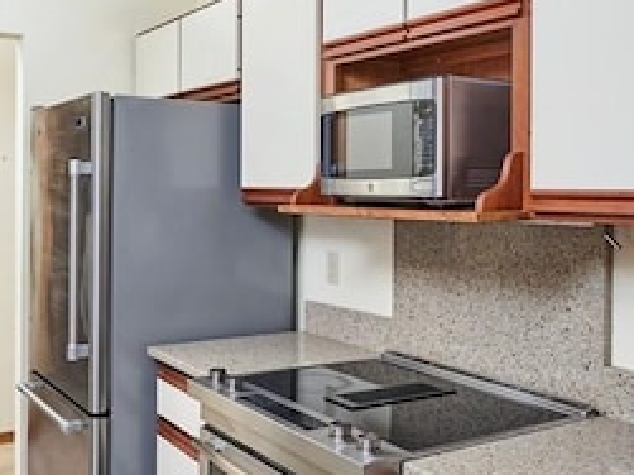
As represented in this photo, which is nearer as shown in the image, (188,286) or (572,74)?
(572,74)

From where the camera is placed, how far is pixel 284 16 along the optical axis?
97.0 inches

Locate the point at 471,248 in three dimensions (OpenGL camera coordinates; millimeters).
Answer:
(431, -27, -2299)

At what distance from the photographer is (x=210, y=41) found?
9.45 feet

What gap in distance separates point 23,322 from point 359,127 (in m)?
1.89

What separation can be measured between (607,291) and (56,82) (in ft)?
7.74

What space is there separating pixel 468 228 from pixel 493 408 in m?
0.52

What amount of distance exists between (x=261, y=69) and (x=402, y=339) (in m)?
0.98

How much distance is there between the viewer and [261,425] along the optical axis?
1942 mm

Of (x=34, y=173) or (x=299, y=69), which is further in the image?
(x=34, y=173)

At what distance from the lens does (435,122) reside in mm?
1826

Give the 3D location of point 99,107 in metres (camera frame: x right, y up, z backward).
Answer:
(-0.70, 0.42, -2.51)

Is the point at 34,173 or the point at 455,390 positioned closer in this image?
the point at 455,390

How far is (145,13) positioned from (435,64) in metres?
1.69

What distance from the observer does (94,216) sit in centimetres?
254

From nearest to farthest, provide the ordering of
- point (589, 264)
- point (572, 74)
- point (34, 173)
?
point (572, 74)
point (589, 264)
point (34, 173)

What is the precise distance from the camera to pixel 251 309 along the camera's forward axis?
9.51 feet

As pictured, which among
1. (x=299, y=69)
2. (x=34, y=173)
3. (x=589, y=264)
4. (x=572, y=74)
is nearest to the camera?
(x=572, y=74)

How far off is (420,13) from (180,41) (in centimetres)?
138

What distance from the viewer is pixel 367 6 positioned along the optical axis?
2.14m

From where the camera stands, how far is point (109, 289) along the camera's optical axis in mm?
2582

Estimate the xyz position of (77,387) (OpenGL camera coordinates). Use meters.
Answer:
(-0.82, -0.50, -2.72)

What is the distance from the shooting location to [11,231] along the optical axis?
171 inches
